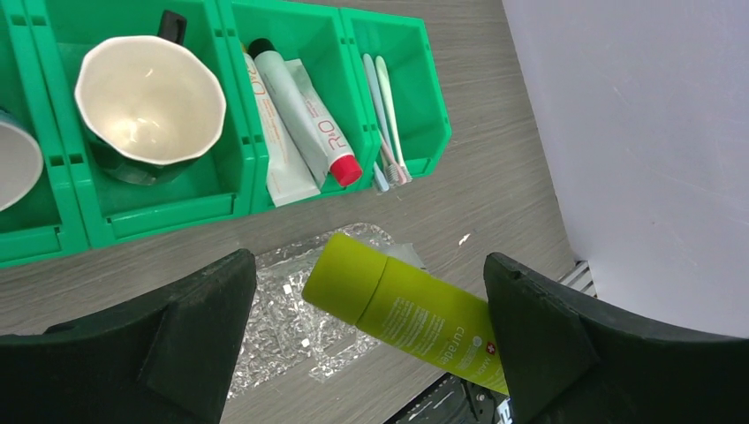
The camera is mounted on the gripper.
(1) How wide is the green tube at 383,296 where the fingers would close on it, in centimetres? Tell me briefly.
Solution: Probably around 2.6 cm.
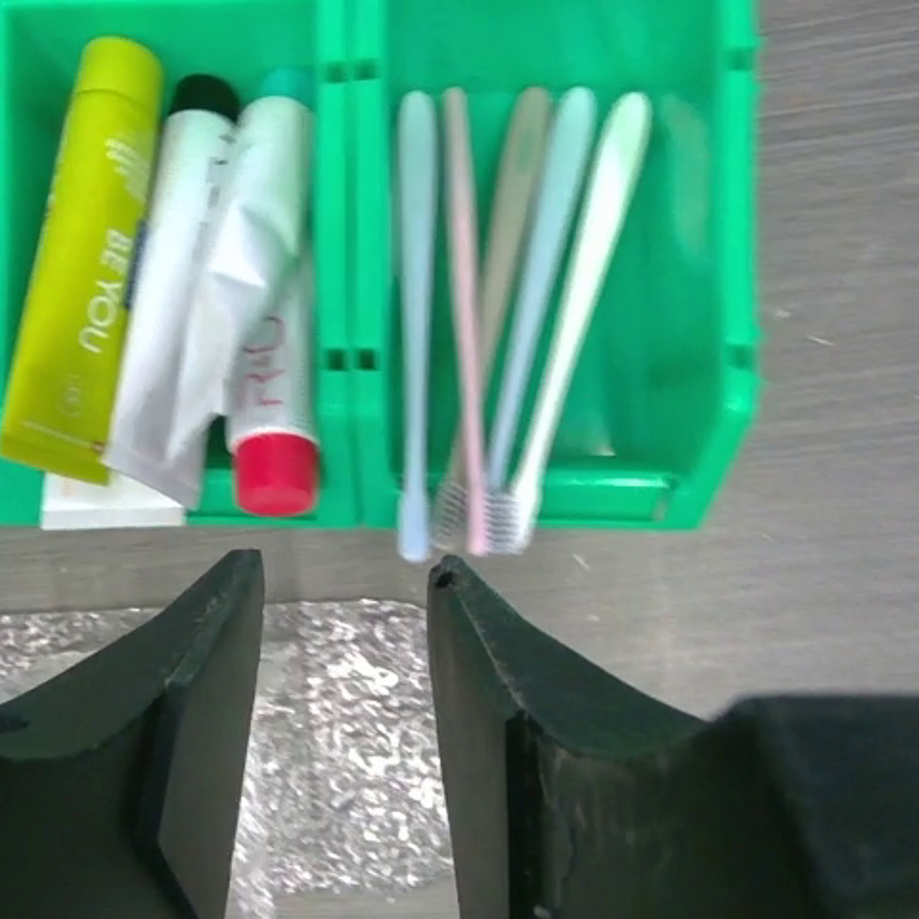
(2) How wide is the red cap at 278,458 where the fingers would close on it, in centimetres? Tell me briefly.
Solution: Probably around 2.6 cm.
